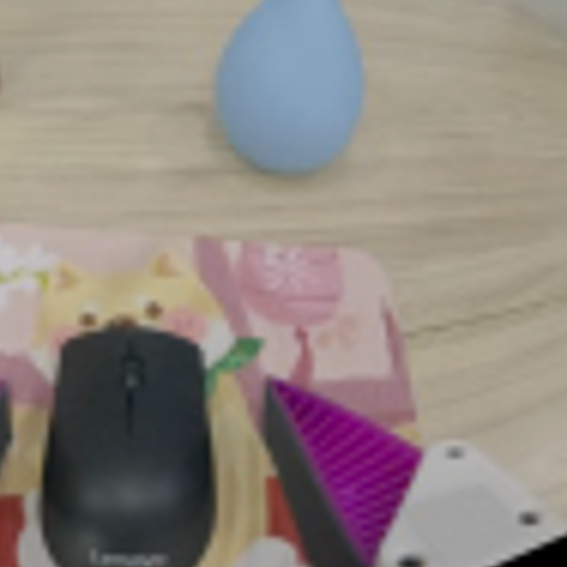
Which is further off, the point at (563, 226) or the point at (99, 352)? the point at (563, 226)
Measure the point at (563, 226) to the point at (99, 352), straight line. roughly 13.2 inches
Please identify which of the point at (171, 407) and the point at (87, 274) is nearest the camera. the point at (171, 407)
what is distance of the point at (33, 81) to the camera roughly 12.5 inches
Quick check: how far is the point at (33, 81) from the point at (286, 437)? roughly 12.0 inches
